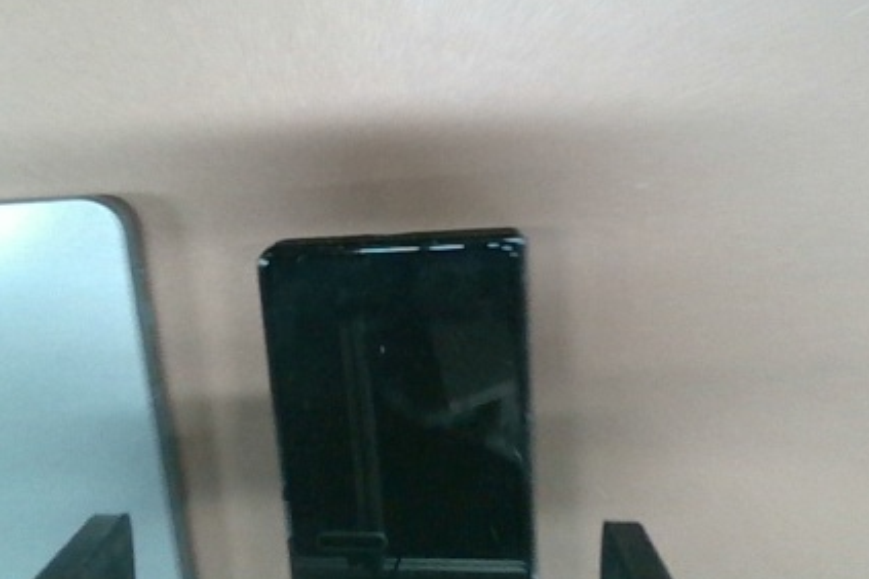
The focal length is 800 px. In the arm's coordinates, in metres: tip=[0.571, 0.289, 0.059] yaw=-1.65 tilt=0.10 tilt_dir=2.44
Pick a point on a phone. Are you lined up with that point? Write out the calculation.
Phone: at (403, 473)
Spot straight below the gripper: (396, 435)
Gap right in the image ≈ 0.002 m
Gap up in the image ≈ -0.011 m
Image right, in the arm's axes = (cos(yaw), sin(yaw)) = (cos(-1.65), sin(-1.65)) = (-0.079, -0.997)
Image up, in the arm's axes = (-sin(yaw), cos(yaw)) = (0.997, -0.079)
Move = gap right * image right + gap up * image up = 0.002 * (-0.079, -0.997) + (-0.011) * (0.997, -0.079) = (-0.011, -0.001) m
Target = tip + move = (0.571, 0.289) + (-0.011, -0.001) = (0.560, 0.288) m
Length of the move = sqrt((-0.011)^2 + (-0.001)^2) = 0.011 m
Lined up (within 0.02 m)? 0.011 < 0.02, so yes
